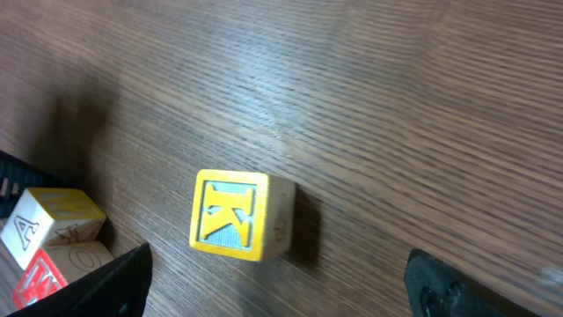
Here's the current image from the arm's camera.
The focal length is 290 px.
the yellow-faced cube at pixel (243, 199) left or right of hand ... left
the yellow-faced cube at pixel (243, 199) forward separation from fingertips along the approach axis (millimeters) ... 13
